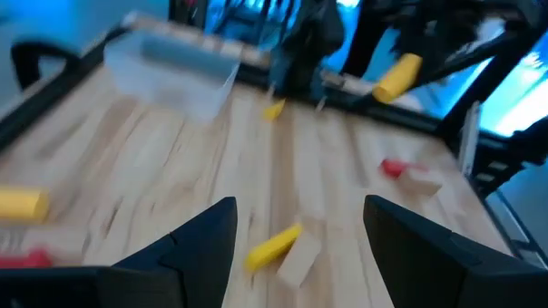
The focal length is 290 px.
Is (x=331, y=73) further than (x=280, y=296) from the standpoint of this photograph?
Yes

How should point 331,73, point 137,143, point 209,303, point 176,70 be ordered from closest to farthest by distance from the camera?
point 209,303
point 137,143
point 176,70
point 331,73

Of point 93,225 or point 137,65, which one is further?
point 137,65

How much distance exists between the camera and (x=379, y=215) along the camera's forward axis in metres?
0.092

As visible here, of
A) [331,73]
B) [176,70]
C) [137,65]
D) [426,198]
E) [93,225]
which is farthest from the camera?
[331,73]

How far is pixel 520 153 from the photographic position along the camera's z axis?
707 millimetres

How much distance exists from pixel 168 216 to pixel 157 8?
3.131 m

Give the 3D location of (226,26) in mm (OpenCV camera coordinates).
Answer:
(-425, -1135, 2628)

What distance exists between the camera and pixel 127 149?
0.395 metres

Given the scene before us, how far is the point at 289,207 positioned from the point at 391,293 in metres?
0.316

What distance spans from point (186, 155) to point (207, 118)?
99 millimetres

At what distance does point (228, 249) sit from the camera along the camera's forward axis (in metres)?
0.091

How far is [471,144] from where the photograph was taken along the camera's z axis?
611mm

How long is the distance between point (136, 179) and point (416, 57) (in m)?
0.368

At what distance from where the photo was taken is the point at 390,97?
0.337m

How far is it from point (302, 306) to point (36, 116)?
0.412 m

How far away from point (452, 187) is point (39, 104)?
2.240 feet

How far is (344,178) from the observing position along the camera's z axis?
0.479 meters

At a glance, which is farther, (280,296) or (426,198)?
(426,198)

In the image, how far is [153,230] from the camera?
12.60 inches

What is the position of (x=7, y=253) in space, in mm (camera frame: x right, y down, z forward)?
(-231, 86, 251)

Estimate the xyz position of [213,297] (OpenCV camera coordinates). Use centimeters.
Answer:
(-1.6, 3.9, 7.9)

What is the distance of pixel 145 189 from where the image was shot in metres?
0.355
